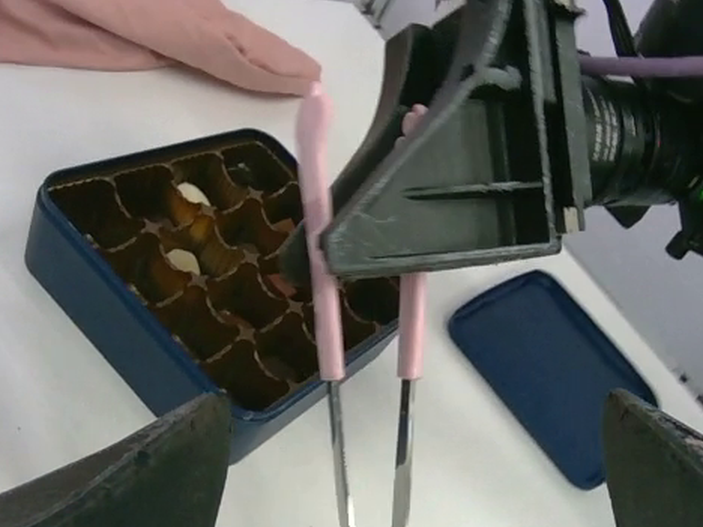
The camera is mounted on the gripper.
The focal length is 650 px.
the dark blue box at (120, 307) distance from fingertips: 9.6 inches.
